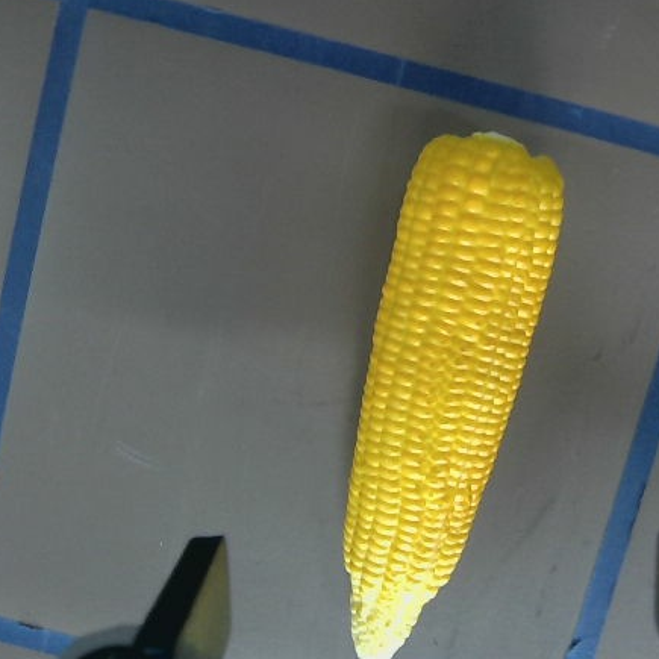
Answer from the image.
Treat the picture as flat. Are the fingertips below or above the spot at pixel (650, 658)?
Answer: above
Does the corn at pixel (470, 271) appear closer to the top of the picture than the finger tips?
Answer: yes
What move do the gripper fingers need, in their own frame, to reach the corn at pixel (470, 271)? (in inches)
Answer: 0.5 right; 2.4 up; 2.1 forward
